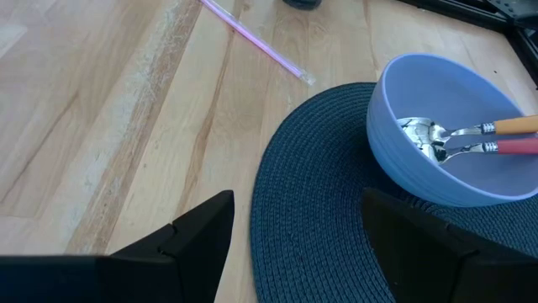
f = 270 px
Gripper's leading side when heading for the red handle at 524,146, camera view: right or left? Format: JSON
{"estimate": "right"}
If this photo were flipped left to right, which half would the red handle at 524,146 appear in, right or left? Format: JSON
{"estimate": "left"}
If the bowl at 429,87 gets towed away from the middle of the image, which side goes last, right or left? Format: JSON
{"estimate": "left"}
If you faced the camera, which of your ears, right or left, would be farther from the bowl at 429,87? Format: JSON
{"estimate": "right"}
